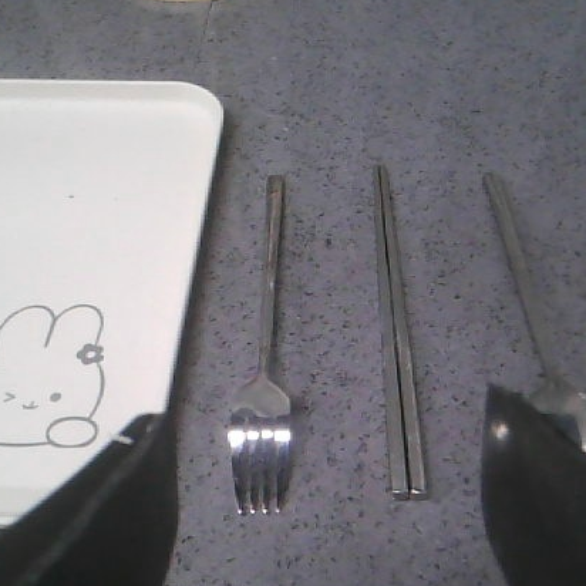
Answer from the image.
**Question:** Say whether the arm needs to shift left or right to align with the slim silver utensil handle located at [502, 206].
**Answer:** Right.

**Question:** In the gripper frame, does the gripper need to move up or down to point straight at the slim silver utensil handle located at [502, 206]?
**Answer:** Down.

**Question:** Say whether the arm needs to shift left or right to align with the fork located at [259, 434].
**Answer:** Left.

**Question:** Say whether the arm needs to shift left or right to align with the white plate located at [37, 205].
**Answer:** Left.

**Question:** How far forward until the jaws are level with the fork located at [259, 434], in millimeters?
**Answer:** 143 mm.

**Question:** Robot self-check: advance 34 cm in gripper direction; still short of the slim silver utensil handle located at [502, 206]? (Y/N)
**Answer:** N.

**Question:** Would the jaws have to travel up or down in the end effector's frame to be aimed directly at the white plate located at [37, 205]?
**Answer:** Down.

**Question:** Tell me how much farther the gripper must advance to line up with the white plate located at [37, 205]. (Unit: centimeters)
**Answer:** 26.3 cm.

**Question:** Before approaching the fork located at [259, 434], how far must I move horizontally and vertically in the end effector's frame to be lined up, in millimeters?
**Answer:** Left: 28 mm, then down: 91 mm.

